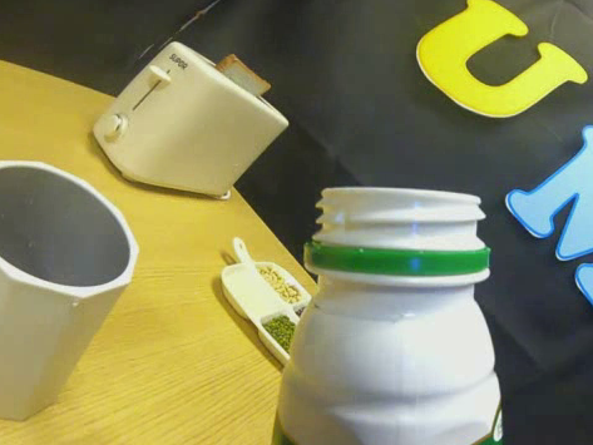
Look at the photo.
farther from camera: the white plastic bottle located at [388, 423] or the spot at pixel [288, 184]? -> spot at pixel [288, 184]
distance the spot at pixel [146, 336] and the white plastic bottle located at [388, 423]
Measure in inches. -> 10.7
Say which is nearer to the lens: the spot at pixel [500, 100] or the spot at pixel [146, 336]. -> spot at pixel [146, 336]
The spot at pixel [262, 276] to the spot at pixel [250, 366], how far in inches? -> 6.7
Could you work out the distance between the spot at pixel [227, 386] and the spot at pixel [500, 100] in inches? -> 30.7
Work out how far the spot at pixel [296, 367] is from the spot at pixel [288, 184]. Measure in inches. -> 31.0
